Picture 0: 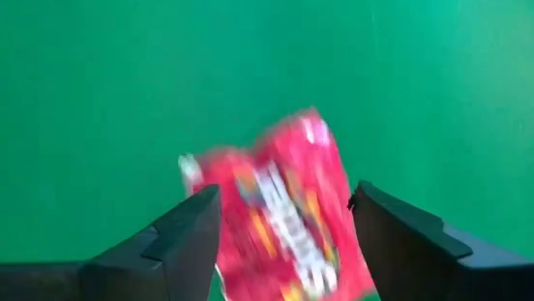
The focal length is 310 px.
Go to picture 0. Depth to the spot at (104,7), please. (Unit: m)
0.152m

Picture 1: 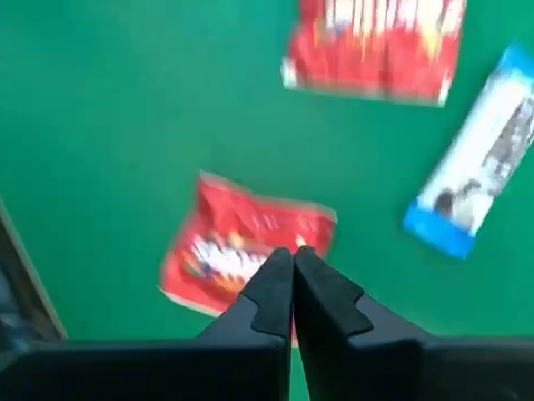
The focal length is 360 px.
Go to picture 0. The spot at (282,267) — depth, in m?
0.136m

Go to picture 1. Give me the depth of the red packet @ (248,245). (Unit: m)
0.190m

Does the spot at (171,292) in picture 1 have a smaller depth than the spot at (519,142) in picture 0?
No

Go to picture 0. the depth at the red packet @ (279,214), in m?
0.139m

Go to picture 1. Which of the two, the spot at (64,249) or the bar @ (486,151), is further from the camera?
The spot at (64,249)

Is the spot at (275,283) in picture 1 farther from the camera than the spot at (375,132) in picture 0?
No

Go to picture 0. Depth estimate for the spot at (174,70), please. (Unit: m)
0.150m

